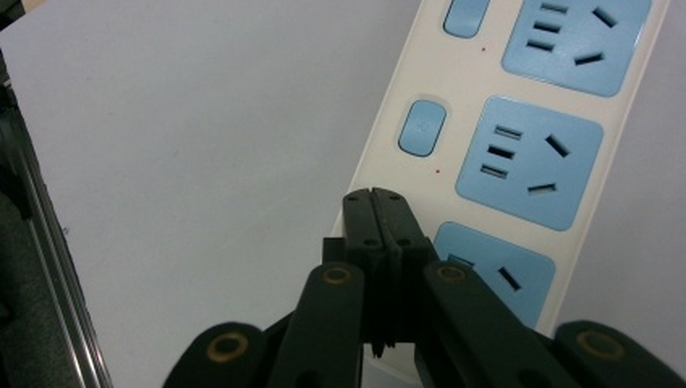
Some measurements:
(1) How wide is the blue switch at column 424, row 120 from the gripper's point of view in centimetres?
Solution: 1.0 centimeters
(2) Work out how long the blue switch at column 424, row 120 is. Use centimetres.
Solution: 1.8 centimeters
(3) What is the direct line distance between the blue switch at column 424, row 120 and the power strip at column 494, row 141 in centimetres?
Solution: 2.2 centimeters
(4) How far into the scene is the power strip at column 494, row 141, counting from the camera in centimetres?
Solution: 10.7 centimeters
